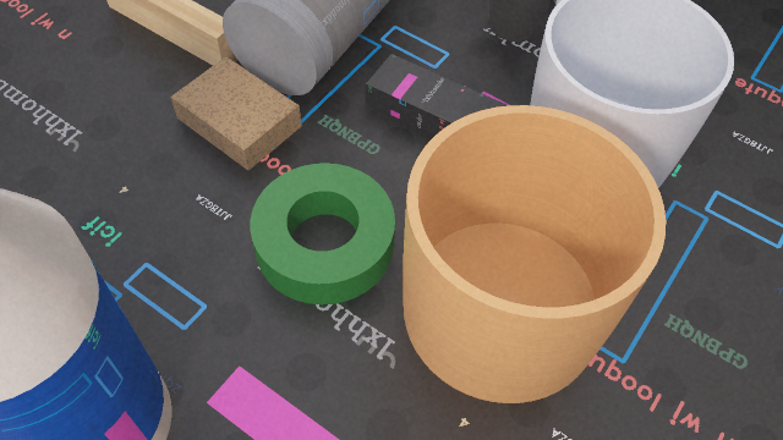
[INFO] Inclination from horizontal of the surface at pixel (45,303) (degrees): 64
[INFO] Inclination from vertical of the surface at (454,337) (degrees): 1
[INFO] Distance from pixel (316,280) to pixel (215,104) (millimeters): 113
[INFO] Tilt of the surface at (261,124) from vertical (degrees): 89
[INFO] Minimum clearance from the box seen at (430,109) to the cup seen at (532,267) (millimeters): 40
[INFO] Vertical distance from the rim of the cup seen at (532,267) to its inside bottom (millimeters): 74
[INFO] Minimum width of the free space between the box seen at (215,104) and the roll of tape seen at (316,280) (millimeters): 25
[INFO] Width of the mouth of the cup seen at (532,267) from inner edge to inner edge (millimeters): 82
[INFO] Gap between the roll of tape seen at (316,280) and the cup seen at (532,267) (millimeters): 10
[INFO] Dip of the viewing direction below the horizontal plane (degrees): 56
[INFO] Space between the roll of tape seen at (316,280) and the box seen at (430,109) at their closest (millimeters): 51
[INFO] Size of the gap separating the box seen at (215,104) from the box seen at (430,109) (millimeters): 36
